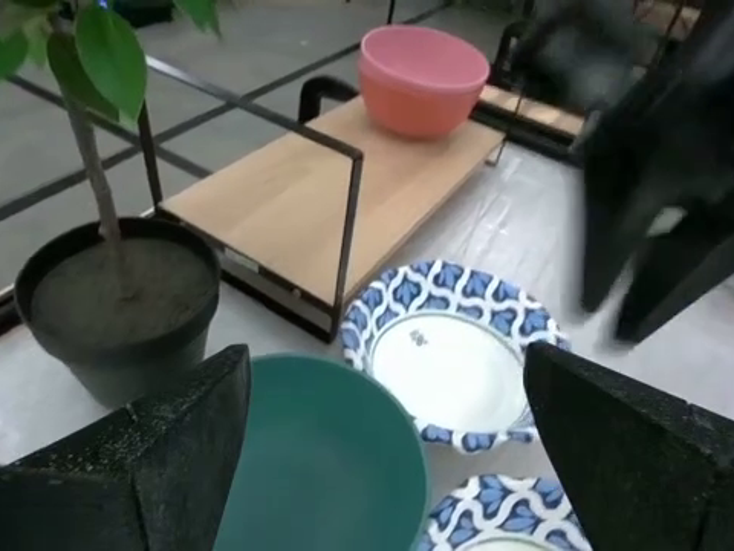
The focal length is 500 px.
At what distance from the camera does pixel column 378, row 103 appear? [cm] 57.3 cm
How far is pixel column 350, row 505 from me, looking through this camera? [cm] 29.3 cm
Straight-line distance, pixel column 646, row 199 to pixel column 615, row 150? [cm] 2.6 cm
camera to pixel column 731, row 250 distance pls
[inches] 7.2 in
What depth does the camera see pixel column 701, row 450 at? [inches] 2.5 in
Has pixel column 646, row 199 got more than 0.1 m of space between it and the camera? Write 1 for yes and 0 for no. 1
